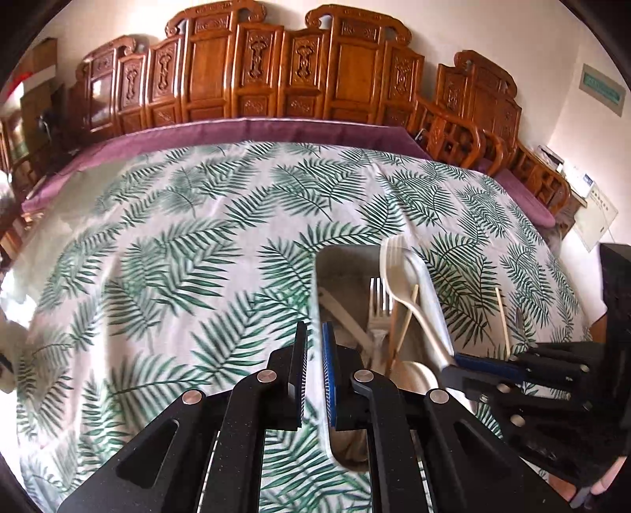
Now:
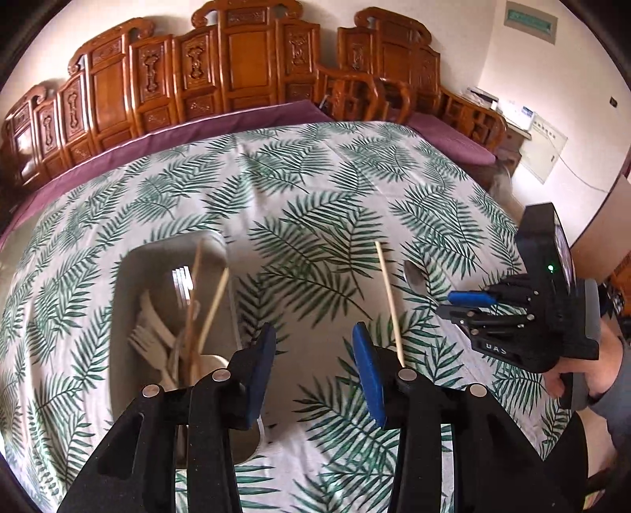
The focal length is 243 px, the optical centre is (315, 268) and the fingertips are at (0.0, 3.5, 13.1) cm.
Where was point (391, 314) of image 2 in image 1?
[506, 345]
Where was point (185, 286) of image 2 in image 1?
[384, 296]
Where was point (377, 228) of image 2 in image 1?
[494, 276]
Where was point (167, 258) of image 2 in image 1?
[359, 264]
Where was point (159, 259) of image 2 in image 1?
[351, 263]
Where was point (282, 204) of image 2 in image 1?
[429, 236]
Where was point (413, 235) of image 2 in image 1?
[515, 287]
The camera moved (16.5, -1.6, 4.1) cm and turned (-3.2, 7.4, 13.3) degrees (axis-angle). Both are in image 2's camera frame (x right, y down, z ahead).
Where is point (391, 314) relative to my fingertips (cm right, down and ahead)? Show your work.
Same point in image 1: (506, 345)
Lens distortion: too large to triangulate
Depth by eye ≈ 24.1 cm
Right of the camera ≈ 8.0 cm
Down from the camera ≈ 4.7 cm
From the fingertips = (right, down, depth) - fingertips = (8.0, 4.7, 24.1) - (0.0, 3.5, 13.1) = (8.0, 1.2, 11.0) cm
If I closed now, would that point be between the fingertips? no
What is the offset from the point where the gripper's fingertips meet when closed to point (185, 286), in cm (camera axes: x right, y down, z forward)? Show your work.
Same point in image 1: (384, 296)
Lens distortion: too large to triangulate
Depth by eye ≈ 20.5 cm
Right of the camera ≈ -12.1 cm
Down from the camera ≈ 1.6 cm
From the fingertips = (right, down, depth) - fingertips = (-12.1, 1.6, 20.5) - (0.0, 3.5, 13.1) = (-12.1, -1.9, 7.4) cm
If I closed now, would that point be between the fingertips? no
